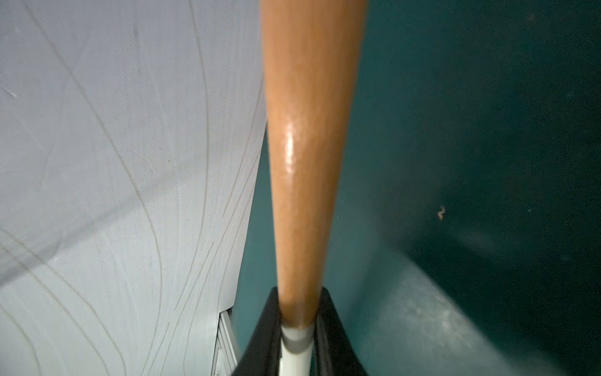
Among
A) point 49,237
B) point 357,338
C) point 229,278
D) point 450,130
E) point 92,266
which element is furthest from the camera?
point 229,278

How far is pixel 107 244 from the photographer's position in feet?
0.723

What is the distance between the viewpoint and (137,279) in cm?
26.1

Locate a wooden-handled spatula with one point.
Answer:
(309,146)

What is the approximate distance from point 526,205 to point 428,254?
38 millimetres

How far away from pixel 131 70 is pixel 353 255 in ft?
0.690

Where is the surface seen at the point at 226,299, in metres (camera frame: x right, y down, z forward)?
(-0.125, 0.197, 0.373)

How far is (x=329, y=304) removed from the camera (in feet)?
0.242

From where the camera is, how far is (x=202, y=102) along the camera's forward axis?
7.96 inches

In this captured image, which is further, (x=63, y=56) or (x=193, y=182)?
(x=193, y=182)

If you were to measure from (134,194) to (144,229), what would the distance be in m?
0.044

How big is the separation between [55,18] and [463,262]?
263 millimetres

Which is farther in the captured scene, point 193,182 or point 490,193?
point 193,182

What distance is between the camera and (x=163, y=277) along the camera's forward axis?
0.279 metres

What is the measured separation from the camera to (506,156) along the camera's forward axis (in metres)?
0.071

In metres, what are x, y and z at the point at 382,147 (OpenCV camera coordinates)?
(0.044, -0.016, 0.109)

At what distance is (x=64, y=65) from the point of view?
0.147 m

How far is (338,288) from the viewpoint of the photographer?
14.0 cm
